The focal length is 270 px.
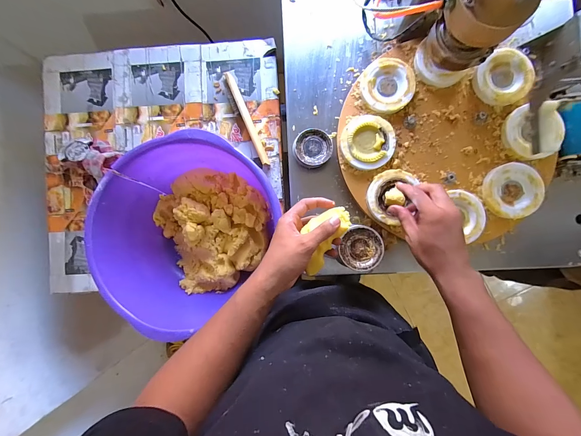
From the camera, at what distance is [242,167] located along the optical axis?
512mm

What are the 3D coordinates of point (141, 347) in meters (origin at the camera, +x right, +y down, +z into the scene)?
(-0.581, 0.506, 1.058)

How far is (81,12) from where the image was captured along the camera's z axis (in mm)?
962

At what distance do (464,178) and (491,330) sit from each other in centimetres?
28.6

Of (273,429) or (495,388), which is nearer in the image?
(273,429)

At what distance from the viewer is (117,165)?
1.584 feet

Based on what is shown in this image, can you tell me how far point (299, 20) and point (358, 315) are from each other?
60.3 centimetres

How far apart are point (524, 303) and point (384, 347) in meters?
1.458

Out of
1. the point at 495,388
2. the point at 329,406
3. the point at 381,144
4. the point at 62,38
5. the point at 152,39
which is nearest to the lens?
the point at 329,406

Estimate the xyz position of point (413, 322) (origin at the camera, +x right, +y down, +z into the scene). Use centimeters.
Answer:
(58.4, 49.6, 128.4)

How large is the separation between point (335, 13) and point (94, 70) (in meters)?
0.579

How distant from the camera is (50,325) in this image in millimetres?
738

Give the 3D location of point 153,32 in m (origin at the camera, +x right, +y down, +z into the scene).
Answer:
(-0.561, -0.762, 1.110)

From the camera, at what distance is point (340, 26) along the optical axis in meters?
0.579

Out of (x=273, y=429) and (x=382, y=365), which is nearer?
(x=273, y=429)

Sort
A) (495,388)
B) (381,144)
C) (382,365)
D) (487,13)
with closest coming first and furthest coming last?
(382,365), (495,388), (487,13), (381,144)

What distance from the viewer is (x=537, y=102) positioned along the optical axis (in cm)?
46.1

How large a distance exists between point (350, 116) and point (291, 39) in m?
0.227

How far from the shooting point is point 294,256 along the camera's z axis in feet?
1.196

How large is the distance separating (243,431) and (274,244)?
22.3 cm

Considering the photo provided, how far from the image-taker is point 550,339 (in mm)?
1283

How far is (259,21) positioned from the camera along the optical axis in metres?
0.911

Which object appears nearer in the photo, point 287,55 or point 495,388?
point 495,388
